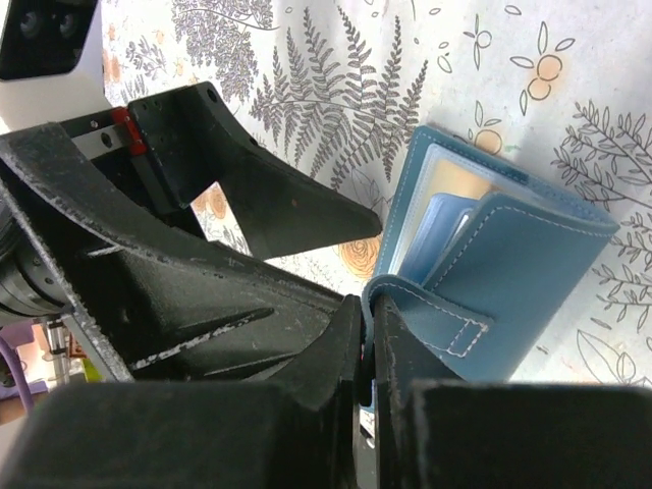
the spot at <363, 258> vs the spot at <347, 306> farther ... the spot at <363, 258>
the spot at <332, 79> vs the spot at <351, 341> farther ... the spot at <332, 79>
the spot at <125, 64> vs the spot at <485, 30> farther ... the spot at <125, 64>
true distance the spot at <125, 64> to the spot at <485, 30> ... 44 cm
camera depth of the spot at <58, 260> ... 13 cm
